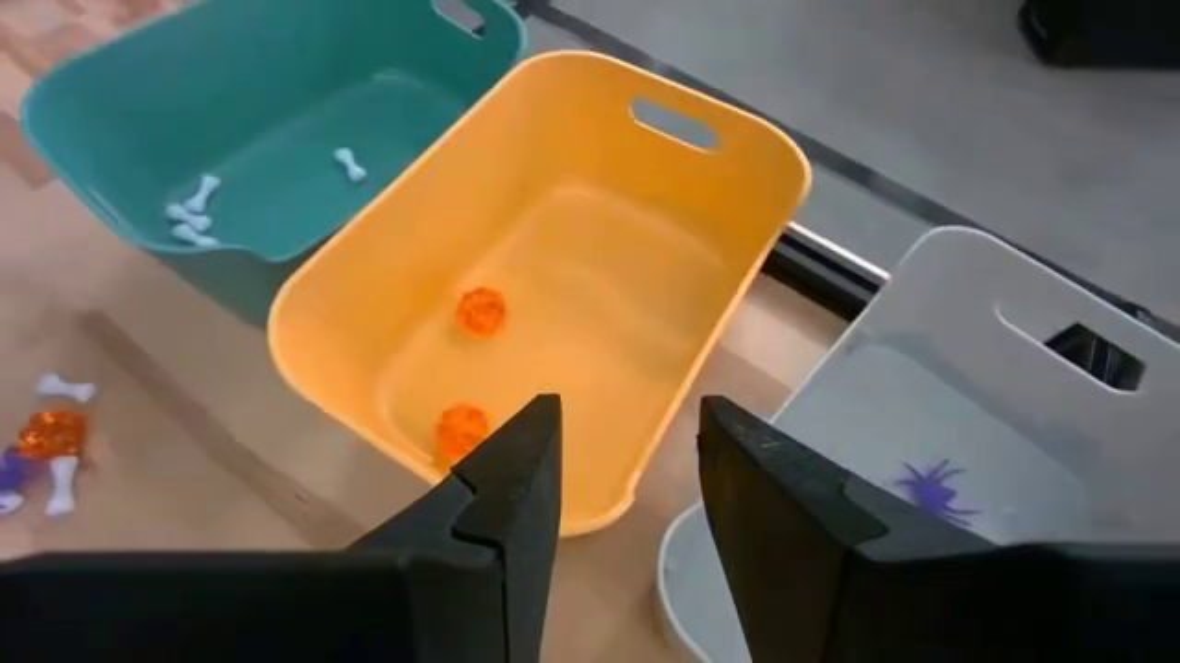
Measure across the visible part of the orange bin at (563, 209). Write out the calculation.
True span ≈ 15.7 cm
Edge pixels: (391, 185), (701, 360)
Apparent span = √((701 - 391)² + (360 - 185)²) = 356 px
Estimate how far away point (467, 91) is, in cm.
36.3
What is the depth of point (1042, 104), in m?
1.707
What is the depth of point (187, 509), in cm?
24.9
